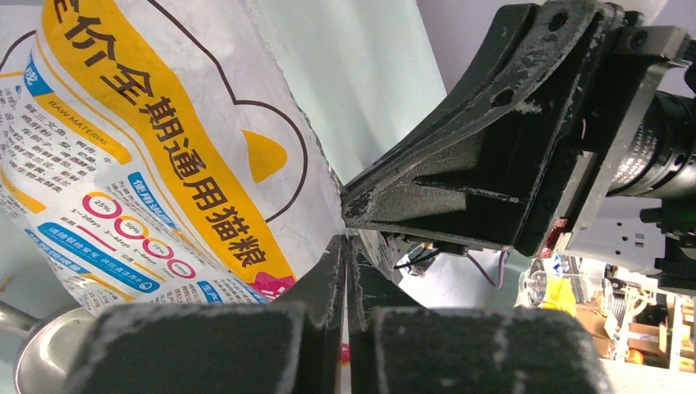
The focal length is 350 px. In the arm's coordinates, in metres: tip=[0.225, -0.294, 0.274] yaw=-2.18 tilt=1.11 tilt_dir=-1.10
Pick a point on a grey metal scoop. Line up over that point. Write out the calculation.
Grey metal scoop: at (54, 334)
Spot straight below the gripper: (314, 239)
Error right in the image ≈ -0.081 m
Error up in the image ≈ -0.087 m
Image right, in the arm's axes = (cos(yaw), sin(yaw)) = (cos(-2.18), sin(-2.18)) = (-0.572, -0.820)
Image up, in the arm's axes = (-sin(yaw), cos(yaw)) = (0.820, -0.572)
Move = error right * image right + error up * image up = -0.081 * (-0.572, -0.820) + (-0.087) * (0.820, -0.572) = (-0.025, 0.116) m
New position = tip + move = (0.225, -0.294) + (-0.025, 0.116) = (0.200, -0.178) m
Distance to move = sqrt((-0.025)^2 + 0.116^2) = 0.119 m
Lined up before moving (within 0.02 m)? 0.119 >= 0.02, so no
